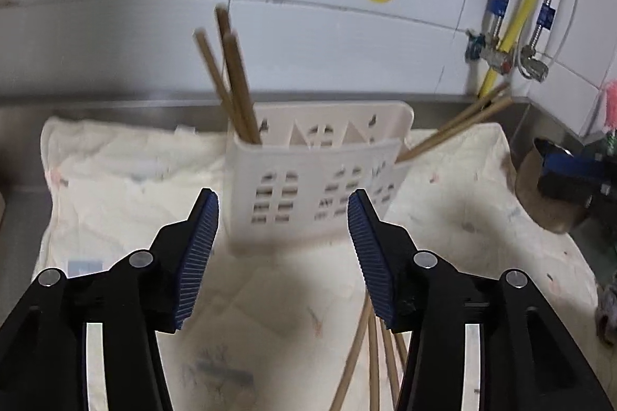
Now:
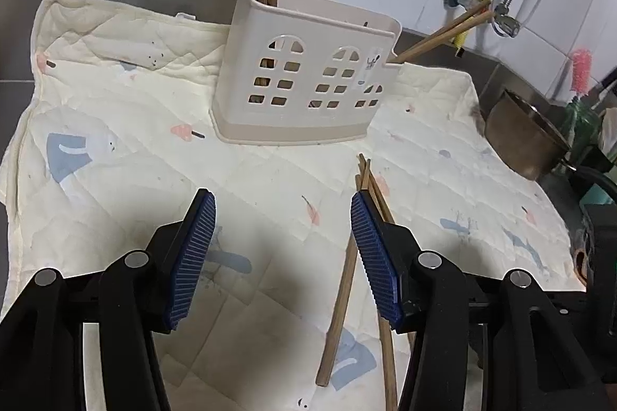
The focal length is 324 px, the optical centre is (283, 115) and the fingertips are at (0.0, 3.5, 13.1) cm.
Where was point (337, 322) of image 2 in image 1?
out of view
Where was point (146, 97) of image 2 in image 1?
[158, 210]
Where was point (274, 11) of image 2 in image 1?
[261, 151]
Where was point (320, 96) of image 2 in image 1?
[324, 209]
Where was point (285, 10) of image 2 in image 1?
[273, 147]
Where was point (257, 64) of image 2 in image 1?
[252, 195]
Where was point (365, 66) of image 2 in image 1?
[371, 175]
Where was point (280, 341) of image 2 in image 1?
out of view
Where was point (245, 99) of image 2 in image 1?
[247, 222]
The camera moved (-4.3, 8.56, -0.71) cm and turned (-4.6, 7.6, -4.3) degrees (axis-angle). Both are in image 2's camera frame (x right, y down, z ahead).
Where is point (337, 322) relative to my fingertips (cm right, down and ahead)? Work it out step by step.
In image 1: out of view, so can't triangulate
Depth ≈ 19.2 cm
Right of the camera ≈ 3.8 cm
Down from the camera ≈ 14.6 cm
From the fingertips = (right, down, depth) - fingertips = (3.8, 14.6, 19.2) - (0.0, 3.5, 13.1) = (3.8, 11.1, 6.1) cm
Is that point where the fingertips would close? no
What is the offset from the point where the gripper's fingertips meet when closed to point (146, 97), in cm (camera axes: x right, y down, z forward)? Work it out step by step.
In image 1: (158, 210)
Lens distortion: too large to triangulate
Depth ≈ 31.5 cm
Right of the camera ≈ -14.1 cm
Down from the camera ≈ -1.9 cm
From the fingertips = (right, down, depth) - fingertips = (-14.1, -1.9, 31.5) - (0.0, 3.5, 13.1) = (-14.1, -5.4, 18.4) cm
Is that point where the fingertips would close? no
